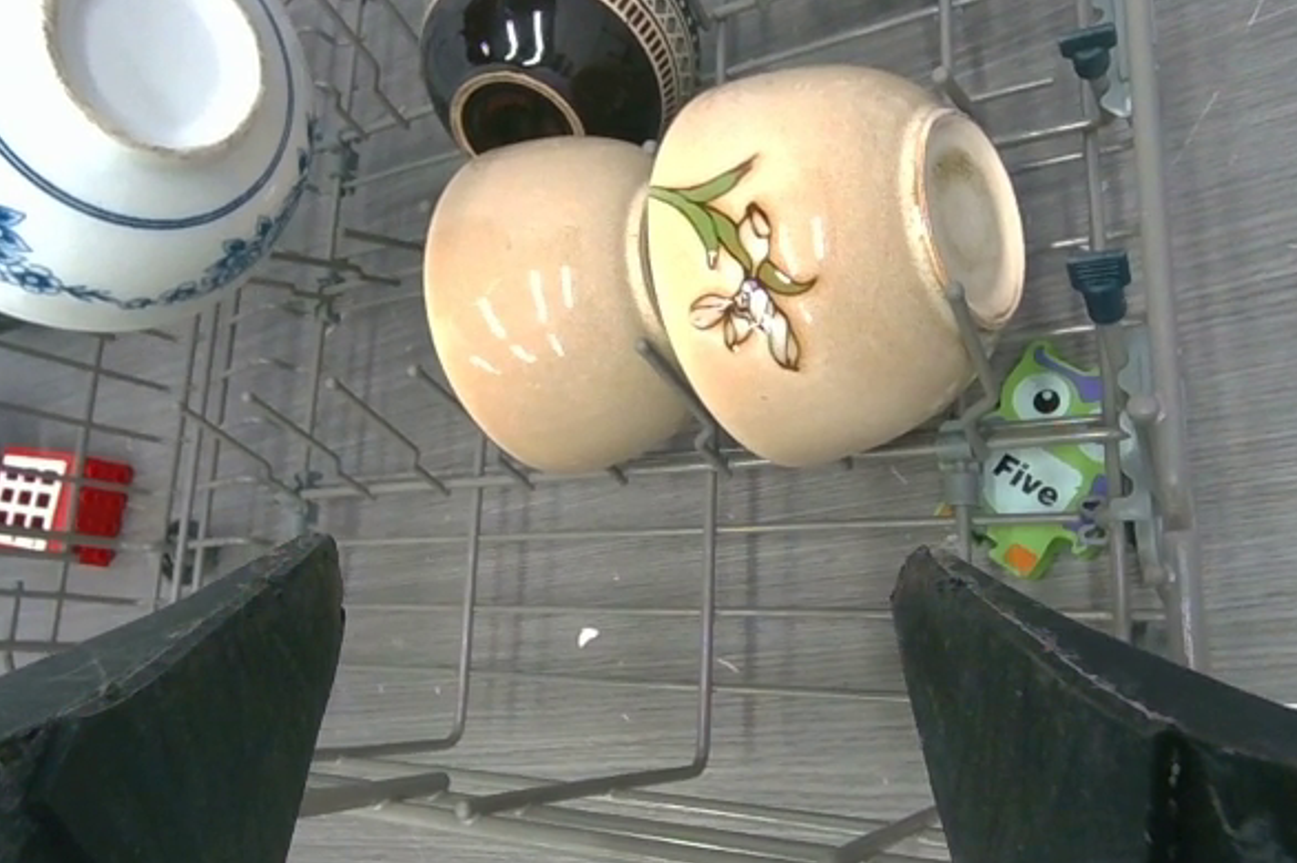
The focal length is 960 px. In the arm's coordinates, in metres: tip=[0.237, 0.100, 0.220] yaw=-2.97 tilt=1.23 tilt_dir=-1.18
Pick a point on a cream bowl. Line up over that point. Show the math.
Cream bowl: pixel (831, 206)
Where the gripper would land: (944, 659)
Gap right in the image ~ 0.015 m (measured in the arm's xy plane; from this camera angle, the point appears left of the landing spot)
Gap up in the image ~ 0.097 m
Image right, in the arm's axes = (cos(yaw), sin(yaw)) = (cos(-2.97), sin(-2.97)) = (-0.985, -0.171)
Image up, in the arm's axes = (-sin(yaw), cos(yaw)) = (0.171, -0.985)
Move = gap right * image right + gap up * image up = 0.015 * (-0.985, -0.171) + 0.097 * (0.171, -0.985) = (0.002, -0.098) m
New position = tip + move = (0.237, 0.100) + (0.002, -0.098) = (0.239, 0.002) m
Length of the move = sqrt(0.002**2 + (-0.098)**2) = 0.098 m
Lined up to begin with (within 0.02 m)? 0.098 >= 0.02, so no
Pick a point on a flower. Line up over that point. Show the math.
Flower: pixel (740, 310)
Where the gripper would land: (944, 659)
Gap right in the image ~ -0.010 m
Gap up in the image ~ 0.076 m
Image right, in the arm's axes = (cos(yaw), sin(yaw)) = (cos(-2.97), sin(-2.97)) = (-0.985, -0.171)
Image up, in the arm's axes = (-sin(yaw), cos(yaw)) = (0.171, -0.985)
Move = gap right * image right + gap up * image up = -0.010 * (-0.985, -0.171) + 0.076 * (0.171, -0.985) = (0.023, -0.073) m
New position = tip + move = (0.237, 0.100) + (0.023, -0.073) = (0.260, 0.027) m
Length of the move = sqrt(0.023**2 + (-0.073)**2) = 0.077 m
Lined up to begin with (within 0.02 m)? 0.077 >= 0.02, so no
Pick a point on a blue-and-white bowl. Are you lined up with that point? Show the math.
Blue-and-white bowl: pixel (63, 133)
Where the gripper would land: (944, 659)
Gap right in the image ~ -0.116 m
Gap up in the image ~ 0.098 m
Image right, in the arm's axes = (cos(yaw), sin(yaw)) = (cos(-2.97), sin(-2.97)) = (-0.985, -0.171)
Image up, in the arm's axes = (-sin(yaw), cos(yaw)) = (0.171, -0.985)
Move = gap right * image right + gap up * image up = -0.116 * (-0.985, -0.171) + 0.098 * (0.171, -0.985) = (0.131, -0.077) m
New position = tip + move = (0.237, 0.100) + (0.131, -0.077) = (0.368, 0.023) m
Length of the move = sqrt(0.131**2 + (-0.077)**2) = 0.152 m
Lined up (within 0.02 m)? 0.152 >= 0.02, so no
